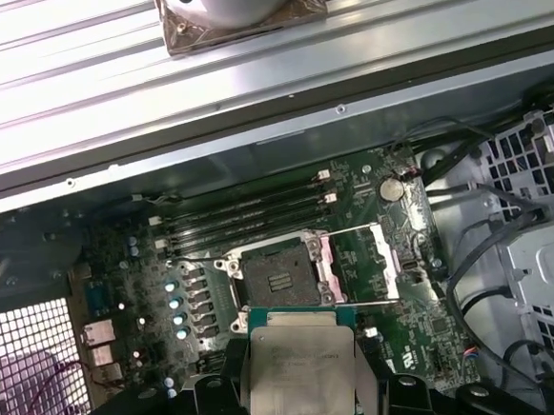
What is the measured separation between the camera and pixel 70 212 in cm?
26.9

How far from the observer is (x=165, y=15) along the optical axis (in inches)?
14.25

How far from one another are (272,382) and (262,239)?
180 mm

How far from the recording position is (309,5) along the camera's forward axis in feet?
1.17

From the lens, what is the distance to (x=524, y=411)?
0.317 ft

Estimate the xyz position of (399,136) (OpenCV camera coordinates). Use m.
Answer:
(0.102, -0.059, 0.315)

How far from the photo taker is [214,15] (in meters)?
0.34

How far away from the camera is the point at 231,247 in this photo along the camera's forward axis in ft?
1.08

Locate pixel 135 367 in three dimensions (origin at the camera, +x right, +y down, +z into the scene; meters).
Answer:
(-0.120, 0.137, 0.320)

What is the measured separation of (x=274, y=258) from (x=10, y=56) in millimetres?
332

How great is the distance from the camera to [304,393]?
152 millimetres

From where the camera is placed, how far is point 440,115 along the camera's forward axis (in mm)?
284

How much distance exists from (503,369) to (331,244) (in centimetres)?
17.6

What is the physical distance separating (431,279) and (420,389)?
0.23 meters

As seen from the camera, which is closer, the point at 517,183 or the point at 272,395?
the point at 272,395

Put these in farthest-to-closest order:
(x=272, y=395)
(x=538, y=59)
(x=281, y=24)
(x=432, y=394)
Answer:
(x=281, y=24)
(x=538, y=59)
(x=272, y=395)
(x=432, y=394)

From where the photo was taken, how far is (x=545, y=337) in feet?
1.03

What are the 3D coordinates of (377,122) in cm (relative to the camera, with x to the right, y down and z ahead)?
(6.5, -5.6, 24.7)

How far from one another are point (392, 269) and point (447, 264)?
0.157 ft

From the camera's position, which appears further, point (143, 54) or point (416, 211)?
point (143, 54)

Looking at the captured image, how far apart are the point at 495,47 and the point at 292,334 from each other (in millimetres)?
169

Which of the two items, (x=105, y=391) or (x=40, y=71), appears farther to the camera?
(x=40, y=71)

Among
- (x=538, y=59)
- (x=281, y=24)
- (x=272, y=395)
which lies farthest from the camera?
(x=281, y=24)
